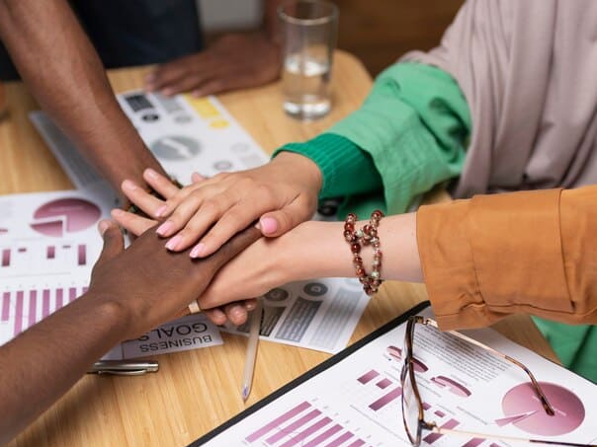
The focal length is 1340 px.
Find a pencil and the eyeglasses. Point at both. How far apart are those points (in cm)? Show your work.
Pencil: pixel (252, 348), depth ≈ 88.3 cm
Eyeglasses: pixel (418, 407), depth ≈ 80.8 cm
Offset in the image plane ≈ 10.3 cm
Depth offset = 88.3 - 80.8 = 7.5 cm
Total distance = sqrt(offset in the image plane^2 + depth offset^2) = sqrt(10.3^2 + 7.5^2) = 12.7 cm
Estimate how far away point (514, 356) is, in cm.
86.1
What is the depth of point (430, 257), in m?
0.861
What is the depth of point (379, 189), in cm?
103.7
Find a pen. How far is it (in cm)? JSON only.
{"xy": [95, 367], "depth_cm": 86.5}
